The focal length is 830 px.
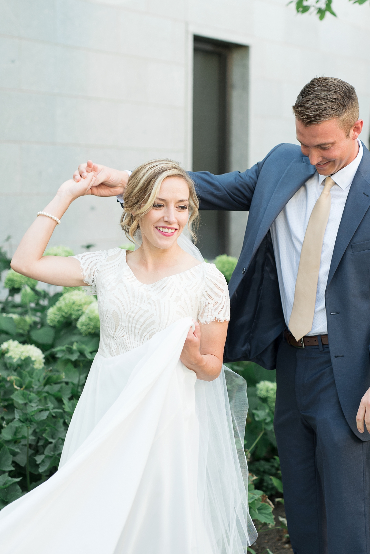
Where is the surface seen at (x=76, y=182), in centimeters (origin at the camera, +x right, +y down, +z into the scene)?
(-37, -33, 291)

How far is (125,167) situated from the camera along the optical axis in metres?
8.21

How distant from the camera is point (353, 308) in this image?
9.25 ft

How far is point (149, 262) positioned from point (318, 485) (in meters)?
1.06

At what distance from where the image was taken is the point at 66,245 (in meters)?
7.77

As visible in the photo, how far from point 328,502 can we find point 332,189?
110 centimetres

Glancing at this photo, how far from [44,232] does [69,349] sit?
1583mm

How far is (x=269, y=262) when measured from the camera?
10.2ft

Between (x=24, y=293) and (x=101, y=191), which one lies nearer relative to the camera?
(x=101, y=191)

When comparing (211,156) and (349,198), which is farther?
(211,156)

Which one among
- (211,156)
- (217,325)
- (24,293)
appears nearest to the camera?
(217,325)

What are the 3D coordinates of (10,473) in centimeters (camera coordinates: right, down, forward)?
(-79, 89, 379)

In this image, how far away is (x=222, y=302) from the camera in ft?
8.90

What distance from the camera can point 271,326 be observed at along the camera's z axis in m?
3.10

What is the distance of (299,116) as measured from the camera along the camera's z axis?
109 inches

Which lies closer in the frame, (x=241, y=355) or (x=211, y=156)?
(x=241, y=355)

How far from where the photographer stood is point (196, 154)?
9.54 m

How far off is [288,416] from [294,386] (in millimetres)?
125

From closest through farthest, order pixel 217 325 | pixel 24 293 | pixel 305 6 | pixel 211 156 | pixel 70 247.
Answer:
pixel 217 325 → pixel 24 293 → pixel 305 6 → pixel 70 247 → pixel 211 156

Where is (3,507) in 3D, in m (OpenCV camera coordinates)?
(-0.69, 0.88, 3.18)

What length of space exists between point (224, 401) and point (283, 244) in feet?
2.04

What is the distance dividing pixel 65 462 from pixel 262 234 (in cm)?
105

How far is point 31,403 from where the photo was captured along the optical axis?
3.60m
